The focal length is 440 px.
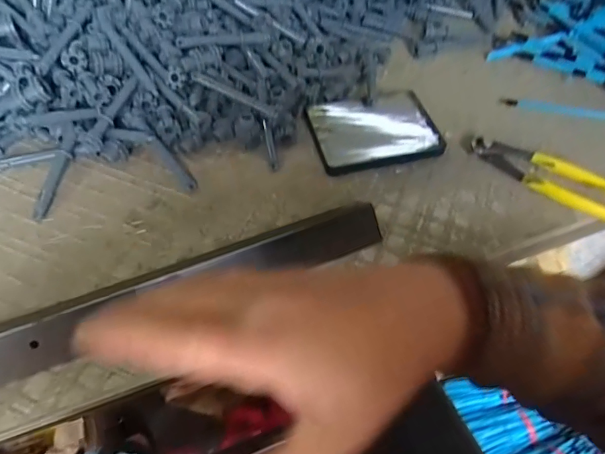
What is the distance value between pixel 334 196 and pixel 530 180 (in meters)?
0.19

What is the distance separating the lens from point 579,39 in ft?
1.78

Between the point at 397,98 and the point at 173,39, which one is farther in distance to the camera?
the point at 397,98

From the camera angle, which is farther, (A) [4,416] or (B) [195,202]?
(B) [195,202]

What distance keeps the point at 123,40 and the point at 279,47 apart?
160mm

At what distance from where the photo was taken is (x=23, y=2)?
0.44m

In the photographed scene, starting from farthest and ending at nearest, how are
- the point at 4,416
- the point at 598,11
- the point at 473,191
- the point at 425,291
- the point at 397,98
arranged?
1. the point at 598,11
2. the point at 397,98
3. the point at 473,191
4. the point at 4,416
5. the point at 425,291

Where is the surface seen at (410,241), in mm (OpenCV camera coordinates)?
(97, 13, 397)

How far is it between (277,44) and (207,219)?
22.1cm

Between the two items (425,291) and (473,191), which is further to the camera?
(473,191)

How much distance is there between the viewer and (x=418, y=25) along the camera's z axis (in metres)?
0.58

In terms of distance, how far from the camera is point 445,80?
0.53 m

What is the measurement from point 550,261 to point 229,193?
69.0 centimetres

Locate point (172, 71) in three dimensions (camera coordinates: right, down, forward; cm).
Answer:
(-12.6, -15.2, 43.1)

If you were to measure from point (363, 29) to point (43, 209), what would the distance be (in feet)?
1.40

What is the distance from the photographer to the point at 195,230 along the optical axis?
0.39 meters

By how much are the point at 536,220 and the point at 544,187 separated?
42 mm

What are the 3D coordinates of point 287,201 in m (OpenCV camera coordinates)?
(-0.014, -0.024, 0.414)

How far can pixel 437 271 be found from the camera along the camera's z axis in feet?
0.70

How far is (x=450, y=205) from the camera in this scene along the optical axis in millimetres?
423

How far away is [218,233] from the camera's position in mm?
393

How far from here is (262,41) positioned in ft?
1.52

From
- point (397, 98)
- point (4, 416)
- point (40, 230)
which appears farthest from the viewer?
point (397, 98)
